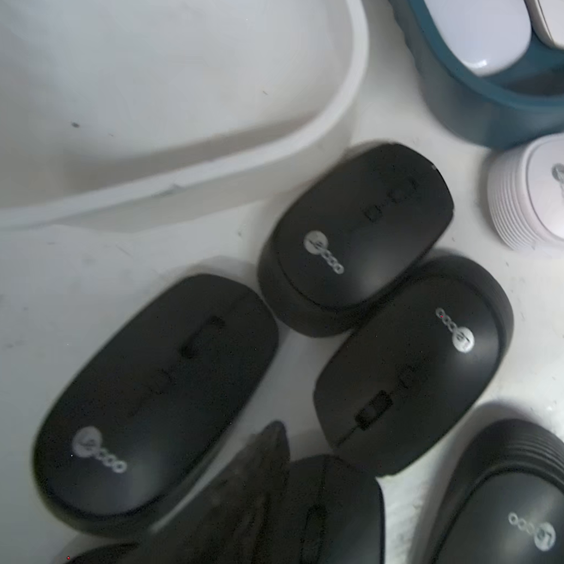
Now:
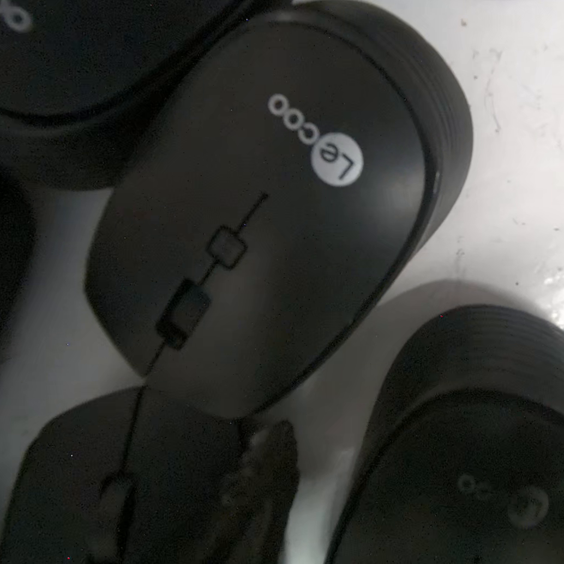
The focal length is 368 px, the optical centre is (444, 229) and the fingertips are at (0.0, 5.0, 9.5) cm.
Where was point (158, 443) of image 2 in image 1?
[337, 489]
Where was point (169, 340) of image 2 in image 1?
[361, 424]
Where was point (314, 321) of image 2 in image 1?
[438, 420]
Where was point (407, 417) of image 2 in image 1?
[482, 479]
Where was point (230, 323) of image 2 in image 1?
[397, 417]
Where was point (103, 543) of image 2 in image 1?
[310, 548]
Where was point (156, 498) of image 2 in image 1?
[336, 522]
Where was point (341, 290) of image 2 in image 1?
[454, 403]
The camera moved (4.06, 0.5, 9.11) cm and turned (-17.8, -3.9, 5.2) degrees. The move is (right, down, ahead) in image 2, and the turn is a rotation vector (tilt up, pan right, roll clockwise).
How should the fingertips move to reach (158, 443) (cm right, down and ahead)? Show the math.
Match in image 1: (337, 489)
Lens distortion: small
Corrected for the turn = (337, 489) rotated by (17.8, 3.9, -5.2) degrees = (393, 348)
Disparity in x = 393 - 158 = 235 px
Pixels from centre = 393 - 444 = -51 px
Depth = (focal length × move right - pixels from centre × move ahead) / disparity = (368 × 4.06 - (-51) × 9.11) / 235 = (1494.08 - (-464.61)) / 235 = 1958.69 / 235 = 8.3 cm
Right of the camera ≈ -6.5 cm
Down from the camera ≈ 4.5 cm
Offset = (right, down, depth) - fingertips = (-6.5, 4.5, 8.3) - (0.0, 5.0, 9.5) = (-6.5, -0.5, -1.2) cm
Is that point where the fingertips would close? no
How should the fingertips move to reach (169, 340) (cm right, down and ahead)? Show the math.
Match in image 1: (361, 424)
Lens distortion: small
Corrected for the turn = (361, 424) rotated by (17.8, 3.9, -5.2) degrees = (405, 298)
Disparity in x = 405 - 169 = 236 px
Pixels from centre = 405 - 444 = -39 px
Depth = (focal length × move right - pixels from centre × move ahead) / disparity = (368 × 4.06 - (-39) × 9.11) / 236 = (1494.08 - (-355.29)) / 236 = 1849.37 / 236 = 7.8 cm
Right of the camera ≈ -5.8 cm
Down from the camera ≈ 2.2 cm
Offset = (right, down, depth) - fingertips = (-5.8, 2.2, 7.8) - (0.0, 5.0, 9.5) = (-5.8, -2.8, -1.7) cm
Is that point where the fingertips would close? no
